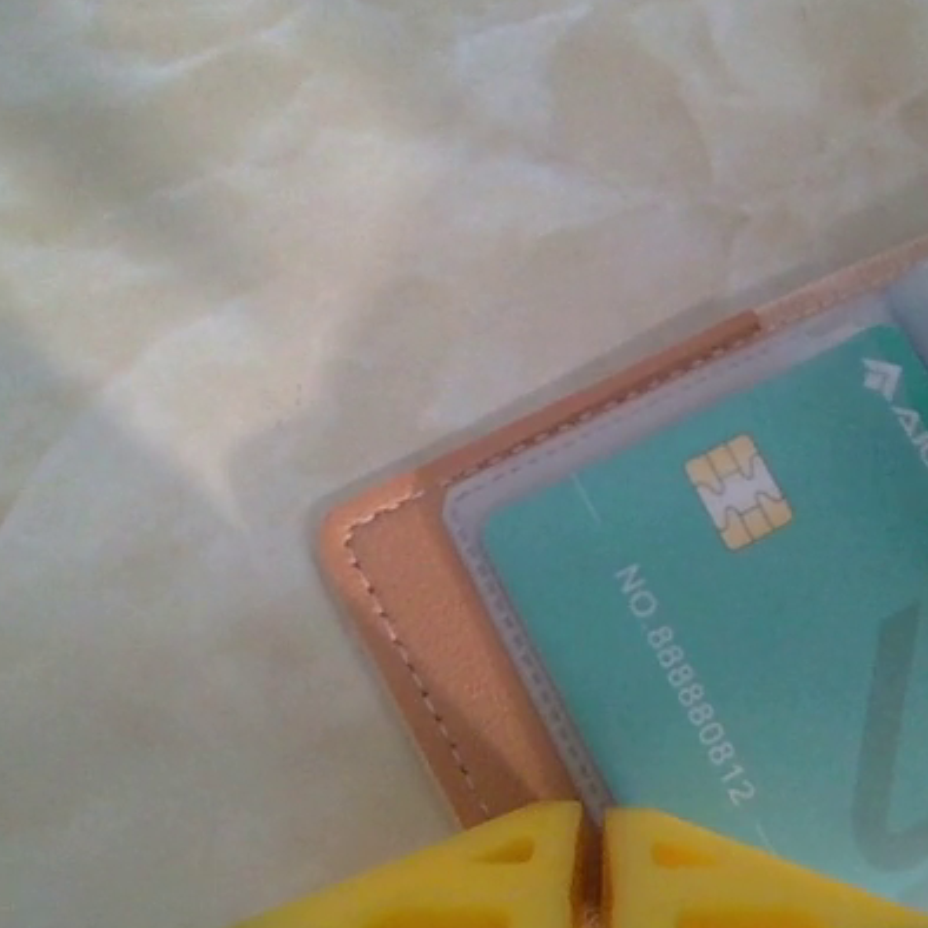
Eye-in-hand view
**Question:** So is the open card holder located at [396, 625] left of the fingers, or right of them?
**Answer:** Left

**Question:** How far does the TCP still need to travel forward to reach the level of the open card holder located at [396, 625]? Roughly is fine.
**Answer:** About 1 cm

